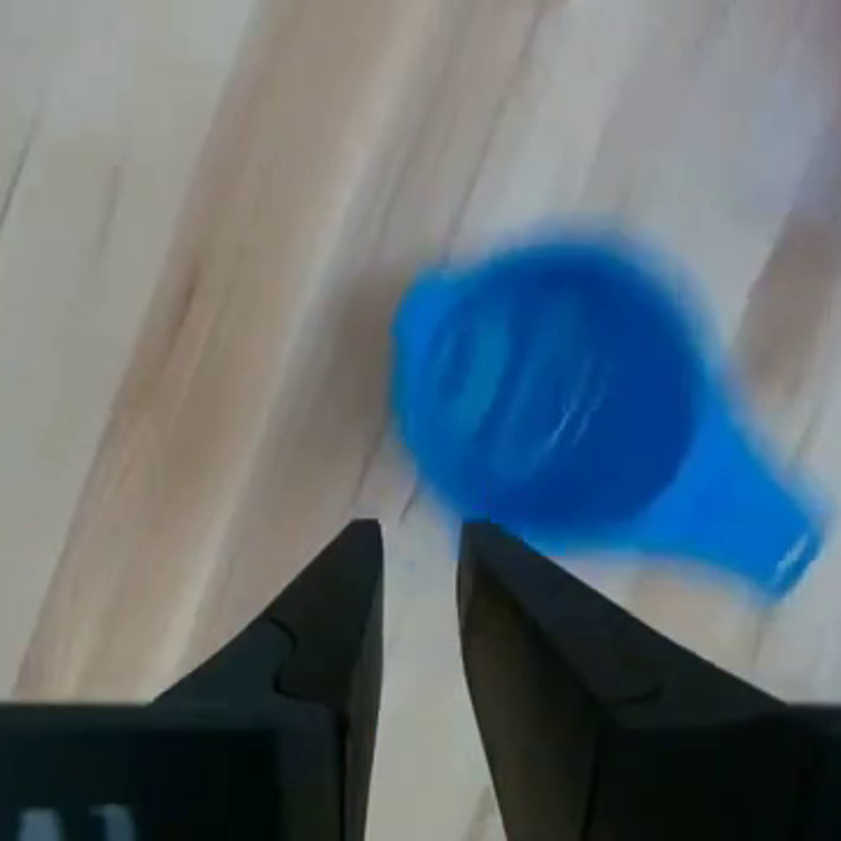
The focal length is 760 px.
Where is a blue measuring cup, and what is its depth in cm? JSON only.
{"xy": [571, 428], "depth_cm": 22.5}
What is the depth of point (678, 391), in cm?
19.9
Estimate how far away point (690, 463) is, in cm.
19.4
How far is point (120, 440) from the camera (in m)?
0.22
